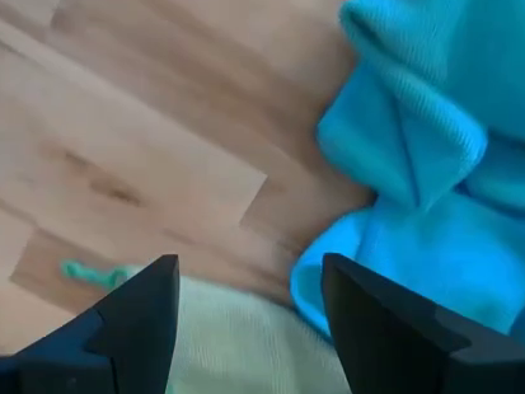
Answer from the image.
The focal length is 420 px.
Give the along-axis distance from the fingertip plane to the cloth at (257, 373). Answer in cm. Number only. 9.0
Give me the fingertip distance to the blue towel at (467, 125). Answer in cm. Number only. 15.5
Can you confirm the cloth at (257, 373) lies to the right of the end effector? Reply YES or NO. YES
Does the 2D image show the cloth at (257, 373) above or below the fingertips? below
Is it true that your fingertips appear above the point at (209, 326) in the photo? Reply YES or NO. YES
